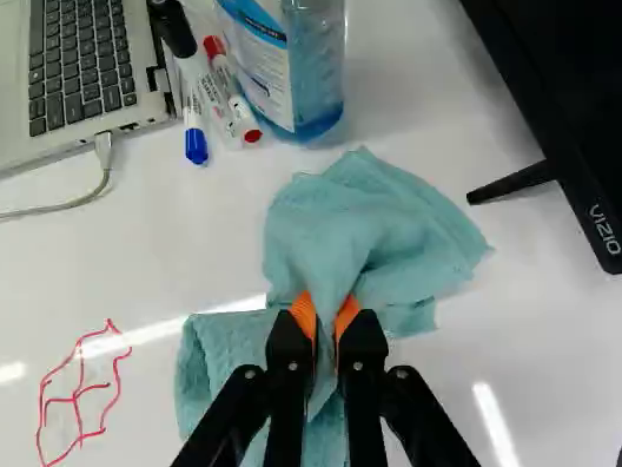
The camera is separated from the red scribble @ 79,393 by 20.7 centimeters.
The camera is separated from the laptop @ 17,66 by 29.4 centimeters.
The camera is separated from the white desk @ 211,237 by 23.9 centimeters.
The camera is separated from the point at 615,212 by 15.9 centimeters.
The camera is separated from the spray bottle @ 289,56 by 17.6 centimeters.
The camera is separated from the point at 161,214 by 24.8 centimeters.
